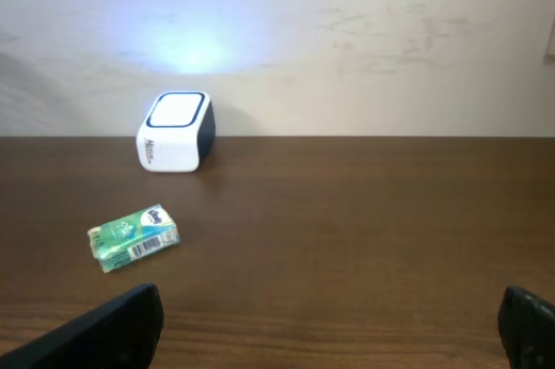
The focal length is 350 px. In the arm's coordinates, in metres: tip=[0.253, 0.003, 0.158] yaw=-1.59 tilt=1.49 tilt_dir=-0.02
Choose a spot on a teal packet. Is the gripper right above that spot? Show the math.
Teal packet: at (131, 237)
Going straight down, the gripper lands: below the picture
Offset right in the picture ≈ -0.201 m
Offset up in the picture ≈ 0.202 m
Picture right, in the arm's axes = (cos(yaw), sin(yaw)) = (cos(-1.59), sin(-1.59)) = (-0.019, -1.000)
Picture up, in the arm's axes = (-sin(yaw), cos(yaw)) = (1.000, -0.019)
Move = offset right × picture right + offset up × picture up = -0.201 × (-0.019, -1.000) + 0.202 × (1.000, -0.019) = (0.206, 0.197) m
New position = tip + move = (0.253, 0.003) + (0.206, 0.197) = (0.459, 0.200) m
Distance to move = √(0.206² + 0.197²) = 0.285 m
Lined up (within 0.02 m)? 0.285 ≥ 0.02, so no
